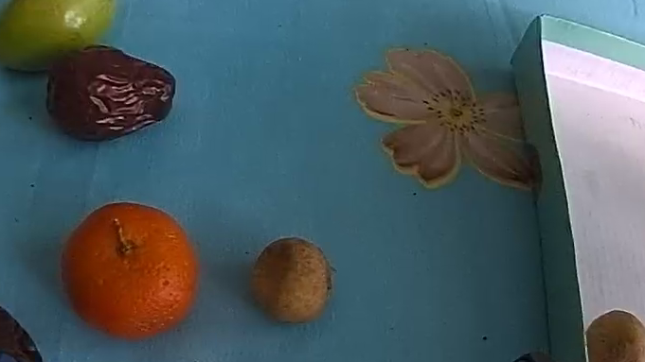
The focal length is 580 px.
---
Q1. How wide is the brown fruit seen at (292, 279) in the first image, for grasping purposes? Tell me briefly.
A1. Looks like 25 millimeters.

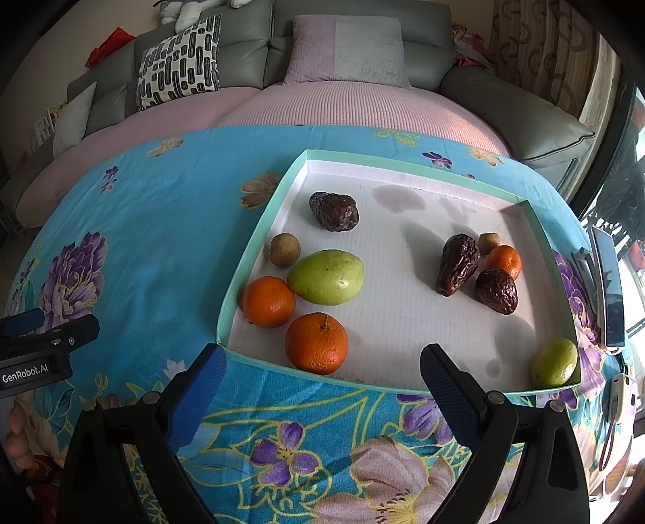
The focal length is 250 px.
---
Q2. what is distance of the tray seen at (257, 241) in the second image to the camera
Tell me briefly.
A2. The depth is 190 millimeters.

